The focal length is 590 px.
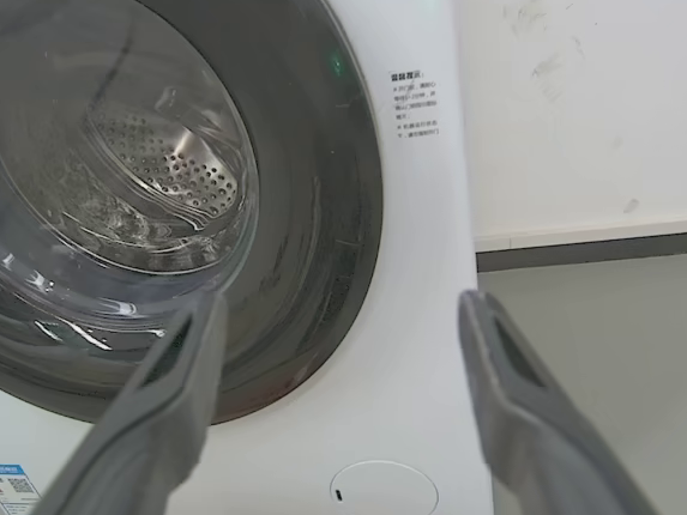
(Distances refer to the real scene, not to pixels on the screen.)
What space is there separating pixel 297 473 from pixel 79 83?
0.428 m

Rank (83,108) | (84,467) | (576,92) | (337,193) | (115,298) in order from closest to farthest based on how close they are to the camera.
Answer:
(84,467), (337,193), (83,108), (115,298), (576,92)

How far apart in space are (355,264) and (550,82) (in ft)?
2.244

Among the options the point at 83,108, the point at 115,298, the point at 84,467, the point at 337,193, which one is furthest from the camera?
the point at 115,298

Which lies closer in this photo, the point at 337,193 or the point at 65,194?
the point at 337,193

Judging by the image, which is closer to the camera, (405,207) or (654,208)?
(405,207)

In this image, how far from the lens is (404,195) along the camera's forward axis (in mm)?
447

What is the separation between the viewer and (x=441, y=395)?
21.28 inches

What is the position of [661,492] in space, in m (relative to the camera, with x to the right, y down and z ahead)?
(0.359, 0.267, 0.664)

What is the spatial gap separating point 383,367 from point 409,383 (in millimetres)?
30

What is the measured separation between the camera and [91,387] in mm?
553

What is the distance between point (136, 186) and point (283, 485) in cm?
34.8

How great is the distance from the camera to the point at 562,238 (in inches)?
42.48

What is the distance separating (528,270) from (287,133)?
0.829m

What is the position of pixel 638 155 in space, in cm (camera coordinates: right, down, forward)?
(49.3, -17.3, 100.4)

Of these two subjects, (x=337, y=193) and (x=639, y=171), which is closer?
(x=337, y=193)

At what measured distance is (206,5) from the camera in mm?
374

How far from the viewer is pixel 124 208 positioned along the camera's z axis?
54.4 cm

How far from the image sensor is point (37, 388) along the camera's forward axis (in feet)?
1.832

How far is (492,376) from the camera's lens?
0.089 meters

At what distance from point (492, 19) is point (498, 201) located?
30.7cm

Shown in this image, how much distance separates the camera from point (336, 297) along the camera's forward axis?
45.6 cm

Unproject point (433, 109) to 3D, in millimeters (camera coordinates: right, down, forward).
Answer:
(61, -103, 414)
